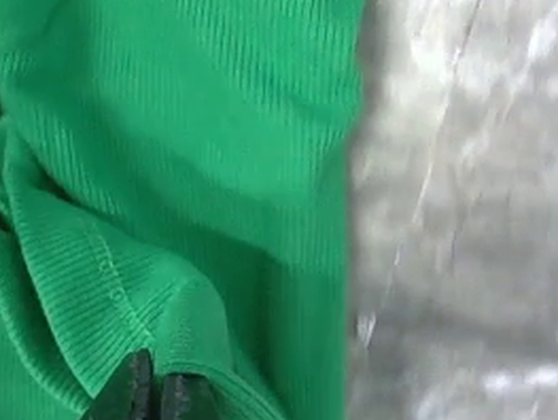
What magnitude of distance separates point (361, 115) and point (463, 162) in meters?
0.025

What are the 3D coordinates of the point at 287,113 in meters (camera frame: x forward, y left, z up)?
(0.185, -0.001, 0.021)

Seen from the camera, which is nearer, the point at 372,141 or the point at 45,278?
the point at 45,278

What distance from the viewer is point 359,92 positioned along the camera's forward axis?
0.188m

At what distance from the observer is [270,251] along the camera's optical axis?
0.635ft

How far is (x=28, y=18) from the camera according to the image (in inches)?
7.60

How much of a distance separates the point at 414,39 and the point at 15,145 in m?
0.092

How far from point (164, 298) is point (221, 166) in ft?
0.117

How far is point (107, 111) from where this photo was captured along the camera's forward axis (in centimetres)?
19.5

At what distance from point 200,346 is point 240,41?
6.8 centimetres

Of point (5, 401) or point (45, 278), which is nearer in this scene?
point (45, 278)

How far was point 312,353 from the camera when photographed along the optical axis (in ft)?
0.639

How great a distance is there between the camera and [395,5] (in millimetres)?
186

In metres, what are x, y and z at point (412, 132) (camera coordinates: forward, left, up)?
(0.191, -0.029, 0.017)

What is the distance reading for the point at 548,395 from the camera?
19.8 cm

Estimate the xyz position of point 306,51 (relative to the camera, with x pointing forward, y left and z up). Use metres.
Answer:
(0.183, -0.005, 0.034)

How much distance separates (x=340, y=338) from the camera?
19.7 cm

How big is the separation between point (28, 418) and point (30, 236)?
2.17 inches

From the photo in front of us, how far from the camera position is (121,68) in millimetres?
194

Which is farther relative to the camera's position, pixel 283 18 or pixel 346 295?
pixel 346 295

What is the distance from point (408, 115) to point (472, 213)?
2.6cm
